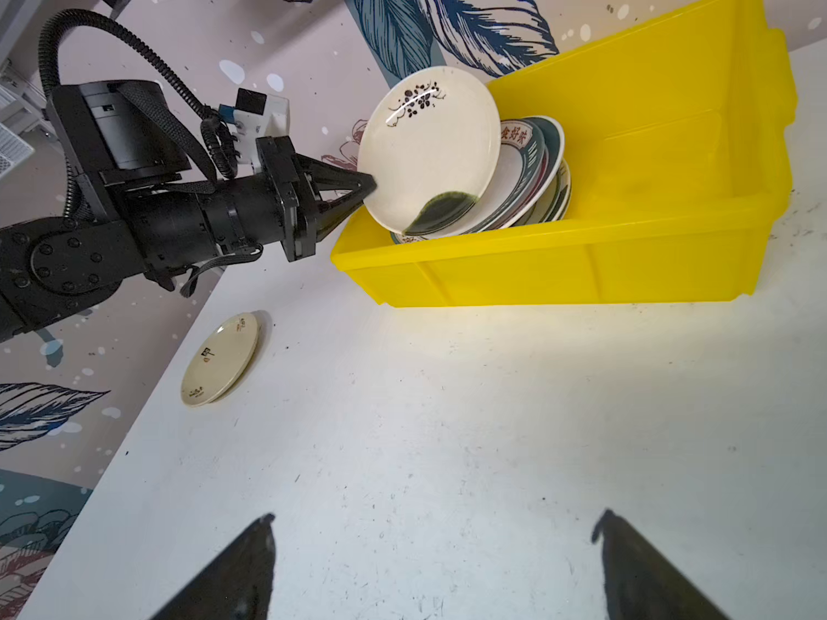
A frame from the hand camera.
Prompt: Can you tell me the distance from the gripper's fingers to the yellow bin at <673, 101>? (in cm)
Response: around 45cm

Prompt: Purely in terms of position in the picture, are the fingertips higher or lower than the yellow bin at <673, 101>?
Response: lower

